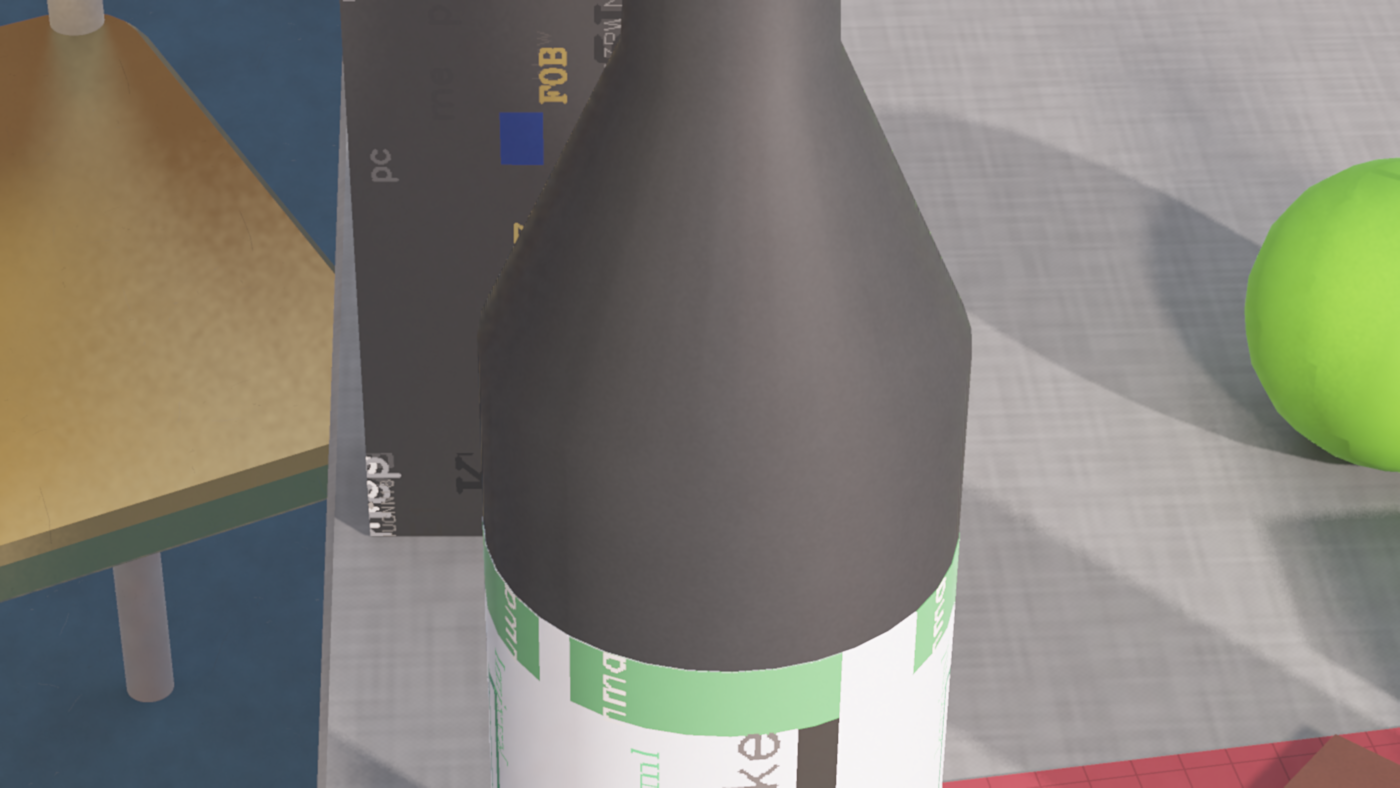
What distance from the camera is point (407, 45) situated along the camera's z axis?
27.80 inches

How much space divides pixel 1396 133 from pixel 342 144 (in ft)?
0.930

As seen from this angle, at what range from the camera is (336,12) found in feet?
8.899

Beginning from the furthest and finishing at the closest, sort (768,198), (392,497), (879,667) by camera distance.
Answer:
1. (392,497)
2. (879,667)
3. (768,198)

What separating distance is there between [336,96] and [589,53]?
6.320ft

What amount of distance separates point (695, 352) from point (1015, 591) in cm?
29.1

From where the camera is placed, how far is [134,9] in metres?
2.712

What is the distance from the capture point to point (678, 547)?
1.659 feet

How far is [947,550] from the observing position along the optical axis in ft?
1.757

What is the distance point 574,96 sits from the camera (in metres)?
0.714

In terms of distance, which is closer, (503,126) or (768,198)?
(768,198)

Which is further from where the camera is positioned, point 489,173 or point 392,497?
point 392,497

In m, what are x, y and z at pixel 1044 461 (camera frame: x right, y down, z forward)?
(0.081, 0.016, 0.809)

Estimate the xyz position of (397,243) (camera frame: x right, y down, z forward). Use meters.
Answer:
(-0.065, -0.032, 0.735)

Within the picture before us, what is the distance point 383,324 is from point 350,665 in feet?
0.244

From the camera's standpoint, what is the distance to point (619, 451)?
500 millimetres

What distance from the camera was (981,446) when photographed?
0.814 m

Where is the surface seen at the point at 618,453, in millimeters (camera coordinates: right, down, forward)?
(-12, 9, 500)

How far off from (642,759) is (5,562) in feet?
3.136

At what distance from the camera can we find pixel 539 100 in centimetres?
71.5

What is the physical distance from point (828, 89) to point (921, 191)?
1.354 ft

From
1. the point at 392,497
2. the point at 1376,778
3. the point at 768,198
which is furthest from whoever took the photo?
the point at 392,497

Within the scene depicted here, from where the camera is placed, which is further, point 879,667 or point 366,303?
point 366,303
